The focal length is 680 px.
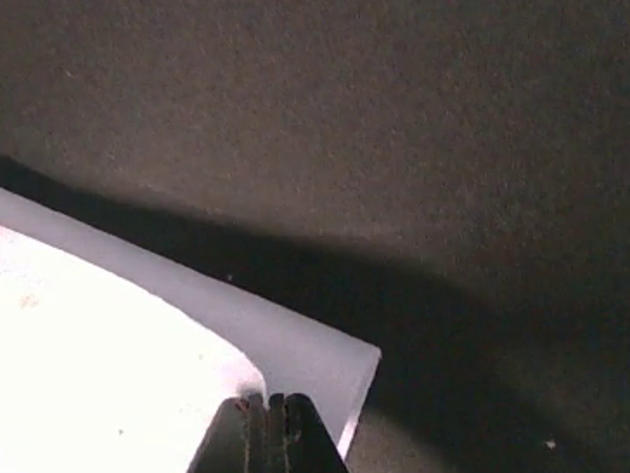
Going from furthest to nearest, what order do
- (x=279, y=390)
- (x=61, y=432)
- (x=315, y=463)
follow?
(x=61, y=432), (x=279, y=390), (x=315, y=463)

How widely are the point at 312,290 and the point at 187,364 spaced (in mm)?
25

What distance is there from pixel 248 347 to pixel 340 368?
0.01 meters

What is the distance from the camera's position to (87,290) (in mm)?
122

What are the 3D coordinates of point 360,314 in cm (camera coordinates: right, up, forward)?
(0.8, -1.3, 12.0)

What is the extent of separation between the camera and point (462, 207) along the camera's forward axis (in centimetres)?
11.4

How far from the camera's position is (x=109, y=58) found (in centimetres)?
13.1

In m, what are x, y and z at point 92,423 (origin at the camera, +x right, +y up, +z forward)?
(-0.043, -0.036, 0.128)

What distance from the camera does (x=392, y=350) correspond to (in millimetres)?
119

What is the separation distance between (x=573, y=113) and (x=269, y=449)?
70 mm

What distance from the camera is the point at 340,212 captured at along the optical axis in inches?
4.72

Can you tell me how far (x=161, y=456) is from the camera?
123 millimetres

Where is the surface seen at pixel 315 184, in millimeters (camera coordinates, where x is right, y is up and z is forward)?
(0, 9, 121)

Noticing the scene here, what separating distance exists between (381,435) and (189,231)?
0.165 ft

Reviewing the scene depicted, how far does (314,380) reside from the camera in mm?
108

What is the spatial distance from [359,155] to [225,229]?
29 millimetres

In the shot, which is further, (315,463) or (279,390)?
(279,390)

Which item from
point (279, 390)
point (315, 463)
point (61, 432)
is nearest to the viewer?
point (315, 463)

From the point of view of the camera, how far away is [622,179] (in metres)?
0.11

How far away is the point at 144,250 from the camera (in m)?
0.13

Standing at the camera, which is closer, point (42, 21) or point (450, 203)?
point (450, 203)

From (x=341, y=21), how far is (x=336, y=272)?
0.144ft
